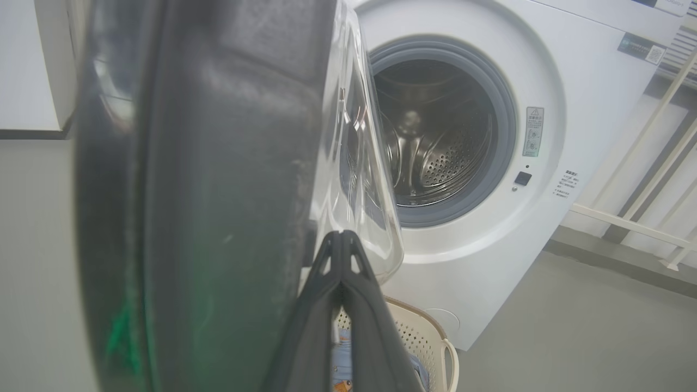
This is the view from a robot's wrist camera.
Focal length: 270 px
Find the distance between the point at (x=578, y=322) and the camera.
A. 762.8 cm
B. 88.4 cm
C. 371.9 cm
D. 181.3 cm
B.
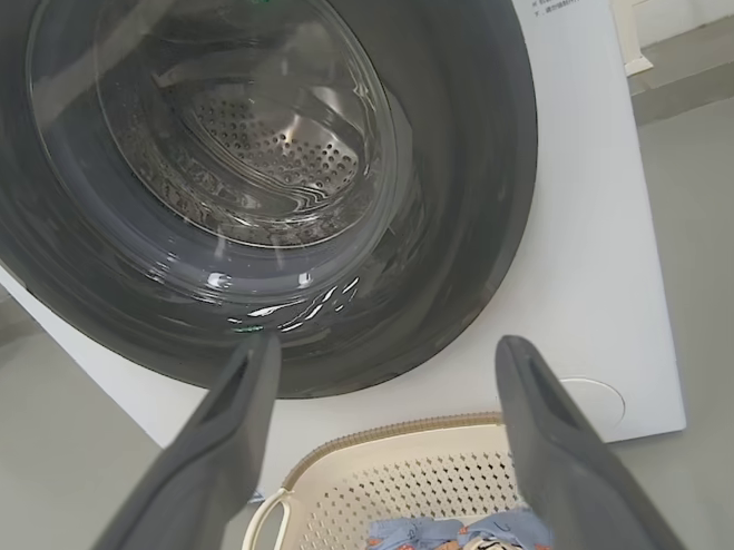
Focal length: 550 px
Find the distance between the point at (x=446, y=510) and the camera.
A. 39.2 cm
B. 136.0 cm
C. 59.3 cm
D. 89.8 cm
C.
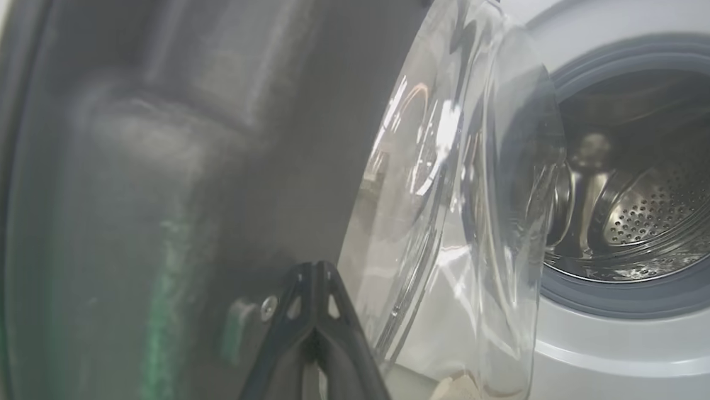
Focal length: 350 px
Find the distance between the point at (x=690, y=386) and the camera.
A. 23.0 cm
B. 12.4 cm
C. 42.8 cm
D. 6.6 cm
C.
